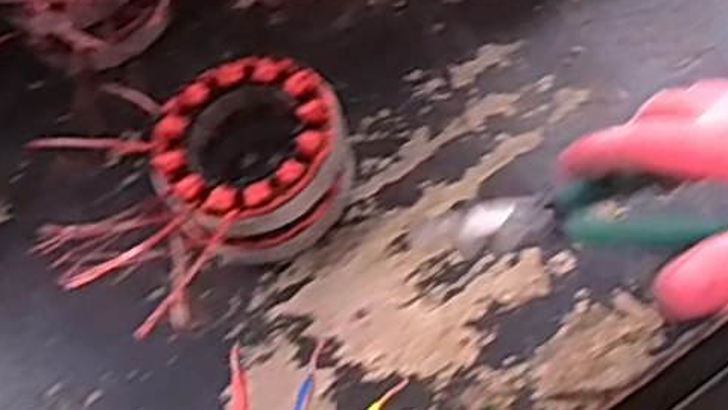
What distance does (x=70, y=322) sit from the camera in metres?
0.48

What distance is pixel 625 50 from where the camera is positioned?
46.8 centimetres

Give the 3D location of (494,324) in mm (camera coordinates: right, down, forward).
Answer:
(64, 56, 424)

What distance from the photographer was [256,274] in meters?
0.47

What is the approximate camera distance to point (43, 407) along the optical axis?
18.49 inches

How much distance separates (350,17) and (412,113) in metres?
0.08

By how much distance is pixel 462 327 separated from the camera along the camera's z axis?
1.405 ft

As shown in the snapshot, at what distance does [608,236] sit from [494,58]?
0.19 meters

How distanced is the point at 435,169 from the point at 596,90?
98 mm

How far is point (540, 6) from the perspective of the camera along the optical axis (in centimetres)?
48.9

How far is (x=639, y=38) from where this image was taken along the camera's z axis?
469 mm

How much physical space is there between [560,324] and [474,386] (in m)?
0.05

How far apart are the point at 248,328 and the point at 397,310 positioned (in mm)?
74

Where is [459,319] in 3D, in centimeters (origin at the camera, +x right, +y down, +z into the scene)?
(4.8, 5.4, 43.0)

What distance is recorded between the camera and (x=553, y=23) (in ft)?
1.59

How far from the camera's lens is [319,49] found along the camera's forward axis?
516 mm

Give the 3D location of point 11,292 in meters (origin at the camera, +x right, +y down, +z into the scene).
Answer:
(-0.172, 0.041, 0.491)

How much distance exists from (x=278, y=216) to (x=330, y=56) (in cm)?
11.3
